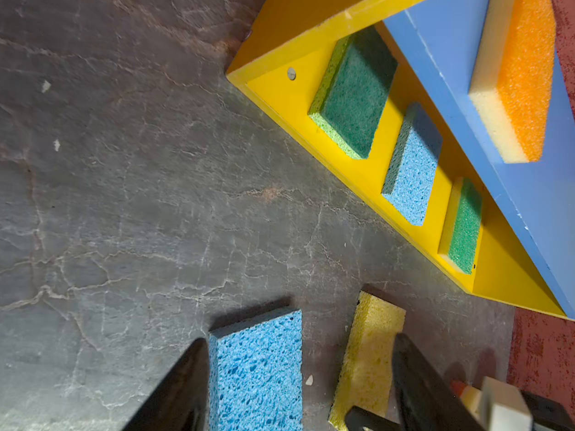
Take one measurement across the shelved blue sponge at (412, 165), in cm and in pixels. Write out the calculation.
Actual size ≈ 12.3 cm
Endpoints: (401, 213), (425, 112)
Apparent size = √((425 - 401)² + (213 - 112)²) = 104 px
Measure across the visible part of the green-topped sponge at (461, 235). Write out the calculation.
Actual size ≈ 12.2 cm
Endpoints: (455, 269), (471, 181)
Apparent size = √((471 - 455)² + (269 - 181)²) = 89 px
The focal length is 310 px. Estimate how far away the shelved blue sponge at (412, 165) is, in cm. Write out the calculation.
Distance = focal length × actual size / apparent size = 310 × 12.3 / 104 = 36.7 cm
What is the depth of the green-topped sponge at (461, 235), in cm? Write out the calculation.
Distance = focal length × actual size / apparent size = 310 × 12.2 / 89 = 42.5 cm
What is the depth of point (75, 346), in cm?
17.1
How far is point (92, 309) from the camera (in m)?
0.18
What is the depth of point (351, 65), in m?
0.28
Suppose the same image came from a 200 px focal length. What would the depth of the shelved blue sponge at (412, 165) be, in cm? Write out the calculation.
Distance = focal length × actual size / apparent size = 200 × 12.3 / 104 = 23.7 cm
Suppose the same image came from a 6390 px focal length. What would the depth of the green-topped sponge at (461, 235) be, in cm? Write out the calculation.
Distance = focal length × actual size / apparent size = 6390 × 12.2 / 89 = 875.9 cm
